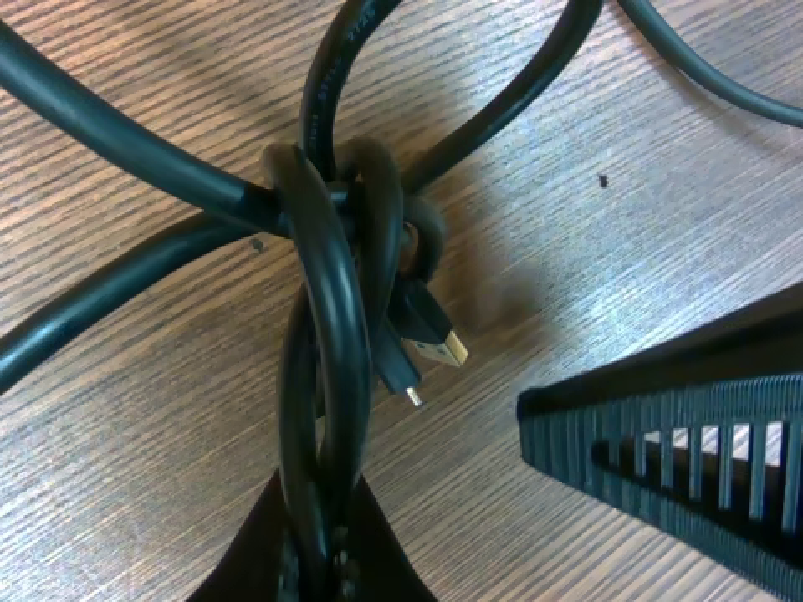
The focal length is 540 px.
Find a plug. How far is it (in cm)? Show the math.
Pixel: (415, 315)
Endpoints: (404, 338), (442, 311)
Span in pixels = √((442 - 404)² + (338 - 311)²) = 47 px
Real span ≈ 1.0 cm
Distance from the camera = focal length × real span / span in pixels = 540 × 1.0 / 47 = 11.5 cm
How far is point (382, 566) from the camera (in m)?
0.061
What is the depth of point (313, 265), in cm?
6.9
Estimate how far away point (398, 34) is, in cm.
13.7
